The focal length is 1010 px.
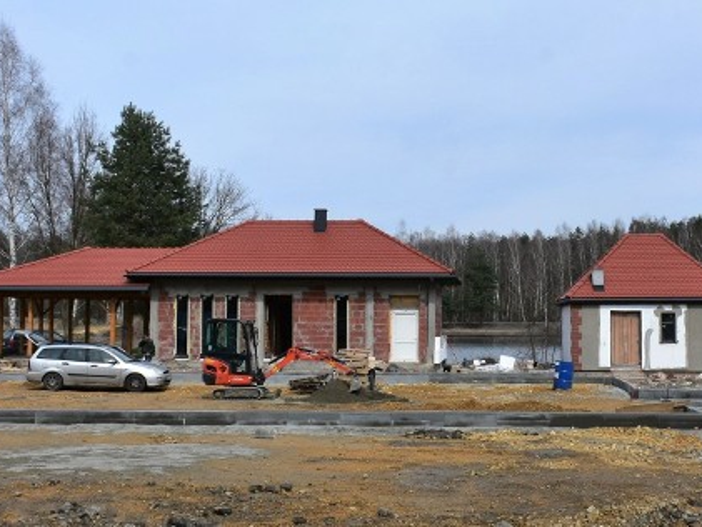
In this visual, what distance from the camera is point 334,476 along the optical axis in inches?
530

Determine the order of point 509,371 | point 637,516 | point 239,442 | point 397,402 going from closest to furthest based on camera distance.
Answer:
point 637,516 < point 239,442 < point 397,402 < point 509,371

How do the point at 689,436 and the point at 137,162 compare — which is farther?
the point at 137,162

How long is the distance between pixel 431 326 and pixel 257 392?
10643mm

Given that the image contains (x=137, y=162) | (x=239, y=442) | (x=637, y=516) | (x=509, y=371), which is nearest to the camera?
(x=637, y=516)

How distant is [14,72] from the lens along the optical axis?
154 ft

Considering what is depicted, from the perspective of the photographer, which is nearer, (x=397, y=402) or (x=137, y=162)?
(x=397, y=402)

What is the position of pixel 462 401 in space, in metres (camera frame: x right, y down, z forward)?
(2.74, 3.38, 24.73)

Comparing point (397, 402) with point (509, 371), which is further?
point (509, 371)

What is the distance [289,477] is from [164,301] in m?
23.5

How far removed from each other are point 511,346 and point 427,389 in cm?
3746

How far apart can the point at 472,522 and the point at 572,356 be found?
989 inches

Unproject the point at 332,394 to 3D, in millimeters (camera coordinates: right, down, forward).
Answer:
(-456, 3266, 25207)

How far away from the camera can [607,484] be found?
41.4 ft

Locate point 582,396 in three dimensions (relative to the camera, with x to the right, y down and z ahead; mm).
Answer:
(6165, 3527, 26710)

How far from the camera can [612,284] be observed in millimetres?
34841

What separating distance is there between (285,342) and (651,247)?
14.0m

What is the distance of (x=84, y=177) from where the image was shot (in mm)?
61056

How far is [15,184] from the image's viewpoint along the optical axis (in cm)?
4663

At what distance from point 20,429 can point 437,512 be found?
454 inches

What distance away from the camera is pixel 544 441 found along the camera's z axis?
17.6 meters

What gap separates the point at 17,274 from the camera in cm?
3720

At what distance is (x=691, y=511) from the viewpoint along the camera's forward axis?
10.2 m
